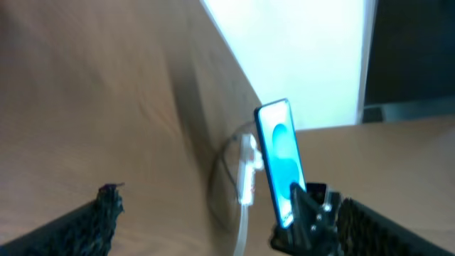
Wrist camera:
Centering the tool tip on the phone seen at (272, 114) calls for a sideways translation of 2.1 inches to the right.
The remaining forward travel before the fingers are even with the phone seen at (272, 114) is 7.7 inches.
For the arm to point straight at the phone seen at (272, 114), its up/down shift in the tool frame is 1.6 inches down.
